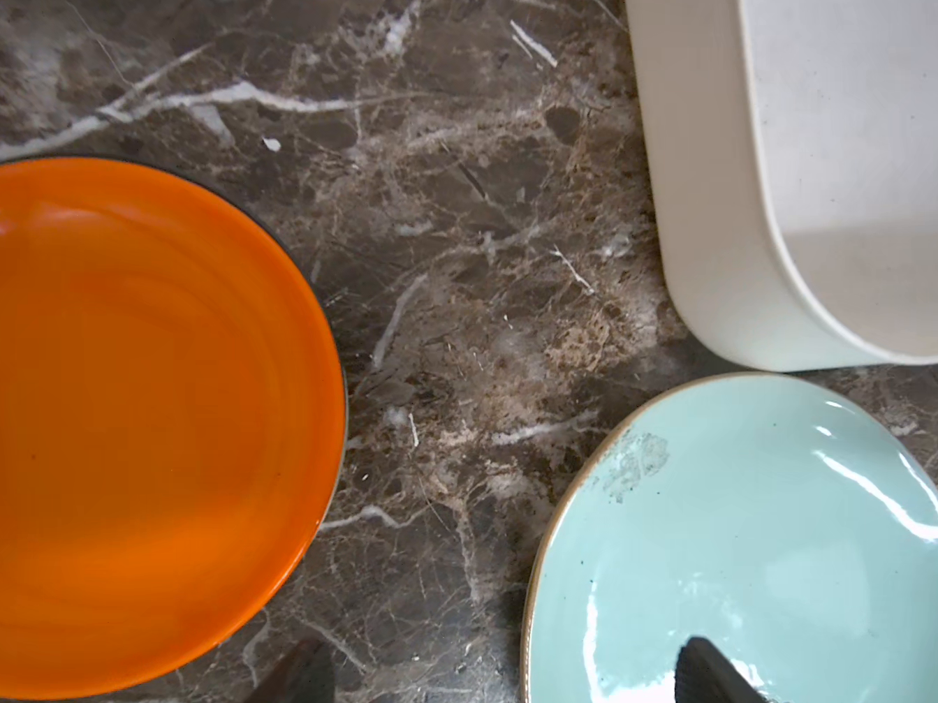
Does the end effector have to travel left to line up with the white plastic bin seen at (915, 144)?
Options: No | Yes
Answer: No
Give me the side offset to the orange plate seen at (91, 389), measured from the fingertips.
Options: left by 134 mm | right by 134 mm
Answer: left by 134 mm
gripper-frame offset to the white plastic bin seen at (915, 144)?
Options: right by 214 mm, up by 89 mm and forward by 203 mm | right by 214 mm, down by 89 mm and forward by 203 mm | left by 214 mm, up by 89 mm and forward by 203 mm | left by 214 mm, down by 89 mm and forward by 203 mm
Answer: right by 214 mm, up by 89 mm and forward by 203 mm
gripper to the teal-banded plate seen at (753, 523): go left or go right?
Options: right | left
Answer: right
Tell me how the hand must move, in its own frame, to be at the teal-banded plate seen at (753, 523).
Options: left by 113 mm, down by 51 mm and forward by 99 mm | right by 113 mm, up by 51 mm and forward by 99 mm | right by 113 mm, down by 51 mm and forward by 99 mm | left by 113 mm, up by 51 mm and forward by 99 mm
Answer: right by 113 mm, down by 51 mm and forward by 99 mm
